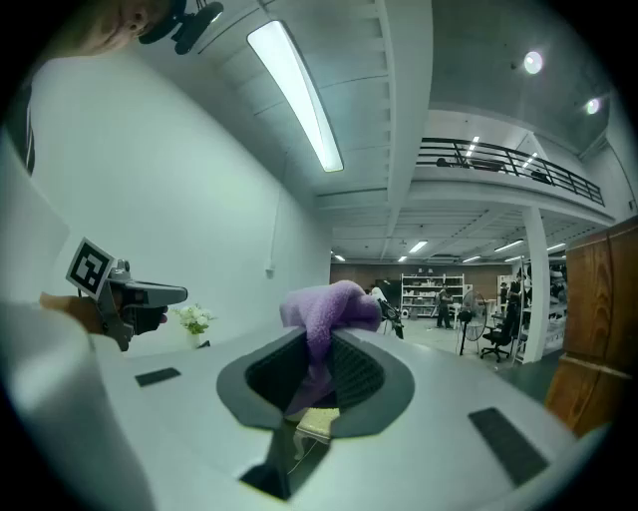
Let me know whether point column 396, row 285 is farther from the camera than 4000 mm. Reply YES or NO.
YES
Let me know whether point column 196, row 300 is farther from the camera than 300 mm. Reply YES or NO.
YES
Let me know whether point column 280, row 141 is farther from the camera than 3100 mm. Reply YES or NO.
NO
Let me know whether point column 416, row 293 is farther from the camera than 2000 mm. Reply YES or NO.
YES
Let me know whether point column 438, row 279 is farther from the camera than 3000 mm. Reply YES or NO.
YES
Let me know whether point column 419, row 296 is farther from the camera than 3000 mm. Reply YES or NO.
YES
